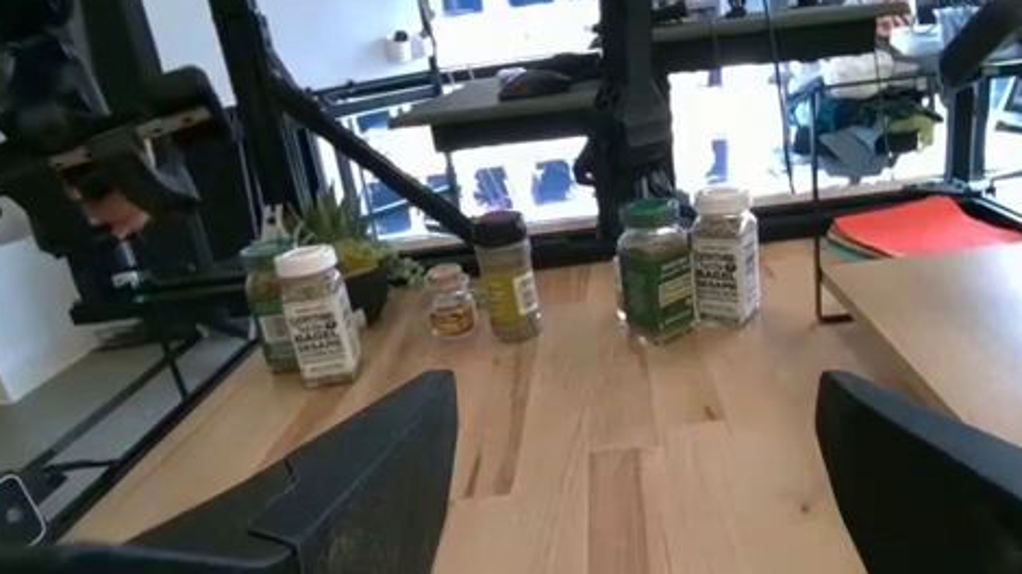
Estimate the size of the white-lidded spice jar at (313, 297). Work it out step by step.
Actual span ≈ 11.0 cm
Endpoints: (300, 249), (337, 381)
Apparent span = √((337 − 300)² + (381 − 249)²) = 137 px
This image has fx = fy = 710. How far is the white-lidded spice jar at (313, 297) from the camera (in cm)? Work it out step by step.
Depth = focal length × actual span ÷ apparent span = 710 × 11.0 ÷ 137 = 57.0 cm
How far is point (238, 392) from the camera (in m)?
0.575
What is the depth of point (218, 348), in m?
0.695
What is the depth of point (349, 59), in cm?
226.0
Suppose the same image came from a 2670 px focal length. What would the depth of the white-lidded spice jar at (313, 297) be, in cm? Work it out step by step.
Depth = focal length × actual span ÷ apparent span = 2670 × 11.0 ÷ 137 = 214.4 cm
